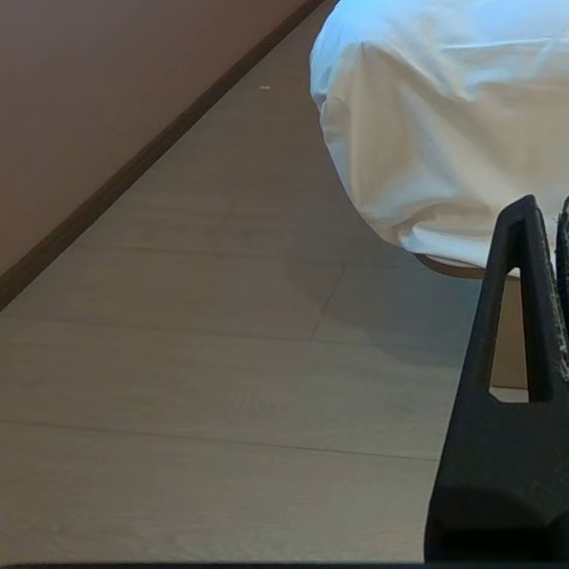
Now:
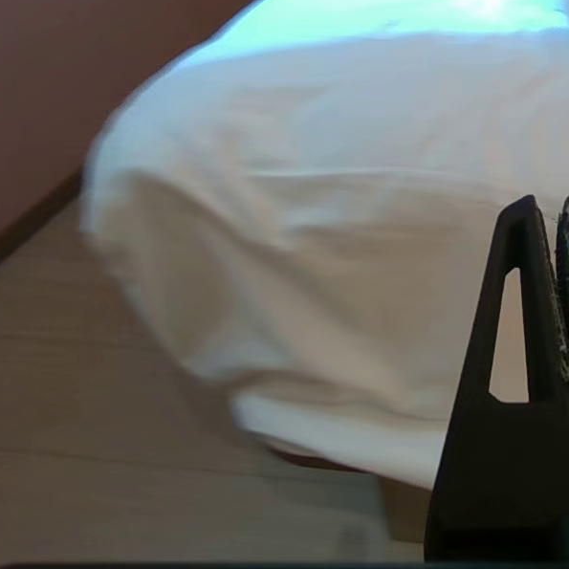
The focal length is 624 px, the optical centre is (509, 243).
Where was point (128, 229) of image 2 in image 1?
[352, 90]
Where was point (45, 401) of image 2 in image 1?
[186, 295]
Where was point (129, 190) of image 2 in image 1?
[357, 60]
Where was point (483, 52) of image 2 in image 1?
out of view
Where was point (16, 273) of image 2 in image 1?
[140, 202]
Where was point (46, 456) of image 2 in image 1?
[196, 333]
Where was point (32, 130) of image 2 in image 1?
[144, 81]
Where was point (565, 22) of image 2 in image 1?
out of view
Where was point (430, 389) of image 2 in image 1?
hidden
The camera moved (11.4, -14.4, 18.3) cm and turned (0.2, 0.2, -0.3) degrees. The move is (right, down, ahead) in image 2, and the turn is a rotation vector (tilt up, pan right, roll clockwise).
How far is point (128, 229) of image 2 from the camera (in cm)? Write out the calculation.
In image 1: (352, 90)
Lens distortion: small
Without the rotation = (352, 90) rotated by (-0.2, -0.2, 0.3) degrees = (351, 91)
Disparity in x = 351 - 128 = 223 px
Pixels from centre = 351 - 509 = -158 px
Depth = (focal length · move right - pixels from centre · move ahead) / disparity = (624 · 11.4 - (-158) · 18.3) / 223 = (7113.6 - (-2891.4)) / 223 = 10005 / 223 = 44.9 cm
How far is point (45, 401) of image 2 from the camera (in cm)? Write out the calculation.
In image 1: (186, 295)
Lens distortion: small
Without the rotation = (186, 295) rotated by (-0.2, -0.2, 0.3) degrees = (183, 296)
Disparity in x = 183 - 45 = 138 px
Pixels from centre = 183 - 509 = -326 px
Depth = (focal length · move right - pixels from centre · move ahead) / disparity = (624 · 11.4 - (-326) · 18.3) / 138 = (7113.6 - (-5965.8)) / 138 = 13079.4 / 138 = 94.8 cm
